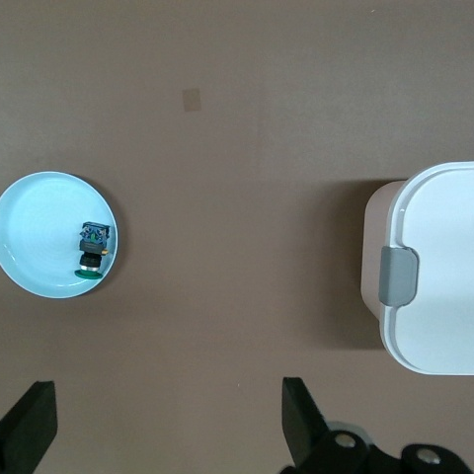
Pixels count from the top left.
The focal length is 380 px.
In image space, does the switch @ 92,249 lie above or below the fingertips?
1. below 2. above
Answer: 2
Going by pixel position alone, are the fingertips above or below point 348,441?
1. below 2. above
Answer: 2
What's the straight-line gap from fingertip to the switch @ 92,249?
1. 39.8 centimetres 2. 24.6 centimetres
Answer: 1
